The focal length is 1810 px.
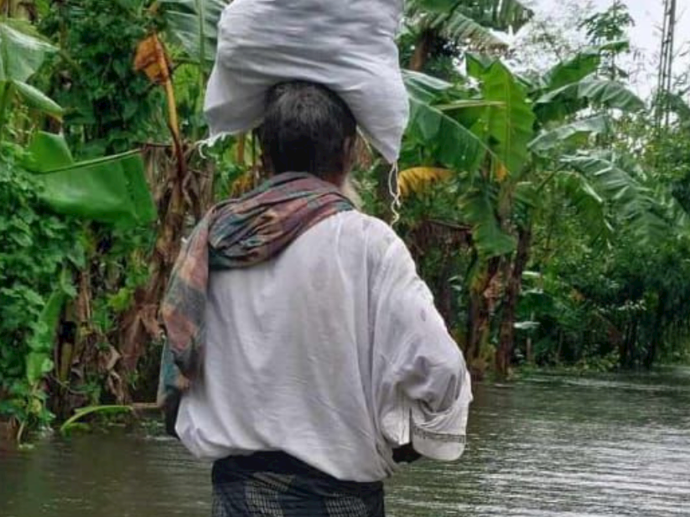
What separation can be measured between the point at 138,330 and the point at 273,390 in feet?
26.3

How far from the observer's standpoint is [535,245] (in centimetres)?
2928

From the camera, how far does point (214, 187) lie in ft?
42.9

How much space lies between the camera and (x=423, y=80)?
15.1 m

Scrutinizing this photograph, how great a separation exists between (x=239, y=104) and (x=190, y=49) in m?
6.76

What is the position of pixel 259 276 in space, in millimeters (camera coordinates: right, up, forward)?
(-198, -43, 4202)

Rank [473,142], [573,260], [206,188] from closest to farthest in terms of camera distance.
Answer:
1. [206,188]
2. [473,142]
3. [573,260]

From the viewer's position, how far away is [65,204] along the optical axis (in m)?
9.78

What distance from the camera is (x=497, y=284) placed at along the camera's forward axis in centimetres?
2431

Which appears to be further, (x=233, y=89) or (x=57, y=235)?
(x=57, y=235)

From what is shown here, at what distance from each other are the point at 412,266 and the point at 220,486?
72cm

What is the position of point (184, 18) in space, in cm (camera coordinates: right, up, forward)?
(-101, 150, 1131)

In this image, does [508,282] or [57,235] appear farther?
[508,282]

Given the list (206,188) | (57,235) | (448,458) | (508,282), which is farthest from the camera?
(508,282)

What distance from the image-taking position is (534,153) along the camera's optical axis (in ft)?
72.7

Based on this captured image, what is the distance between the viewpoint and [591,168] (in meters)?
24.6

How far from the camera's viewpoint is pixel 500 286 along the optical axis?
80.6 ft

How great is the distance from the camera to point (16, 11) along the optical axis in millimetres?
11285

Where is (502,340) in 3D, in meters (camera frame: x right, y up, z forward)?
(2.16, -1.12, 24.87)

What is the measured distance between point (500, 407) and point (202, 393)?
12448 millimetres

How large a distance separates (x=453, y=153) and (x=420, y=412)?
1215cm

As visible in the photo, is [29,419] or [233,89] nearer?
[233,89]

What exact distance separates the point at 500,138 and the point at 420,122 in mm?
1754
